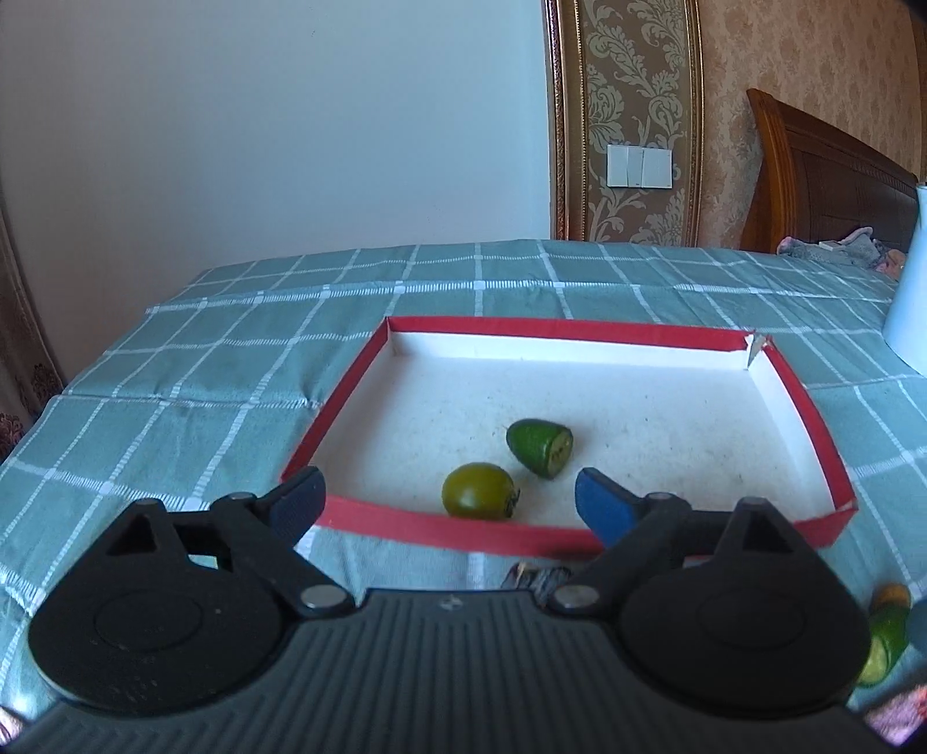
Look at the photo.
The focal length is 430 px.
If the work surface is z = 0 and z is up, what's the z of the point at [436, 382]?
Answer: about 0 mm
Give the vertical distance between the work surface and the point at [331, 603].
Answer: about 126 mm
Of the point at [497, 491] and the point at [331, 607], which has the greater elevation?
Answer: the point at [331, 607]
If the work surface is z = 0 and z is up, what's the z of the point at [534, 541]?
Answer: about 25 mm
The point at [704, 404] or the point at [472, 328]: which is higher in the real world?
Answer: the point at [472, 328]
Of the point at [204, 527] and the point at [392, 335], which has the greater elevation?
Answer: the point at [204, 527]
